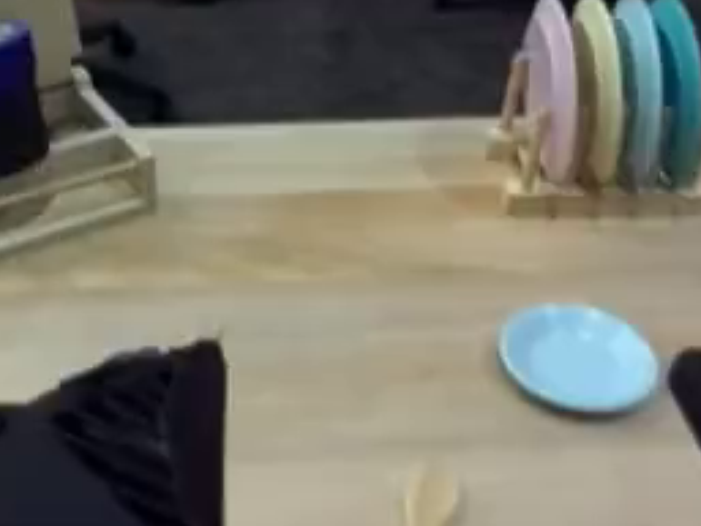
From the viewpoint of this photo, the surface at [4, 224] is 0.579 metres away.
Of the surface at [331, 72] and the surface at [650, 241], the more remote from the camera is the surface at [331, 72].
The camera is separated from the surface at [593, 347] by 0.546 metres.
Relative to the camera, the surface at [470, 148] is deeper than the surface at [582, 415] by 0.195 metres.
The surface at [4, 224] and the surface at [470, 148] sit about 0.321 metres from each other.
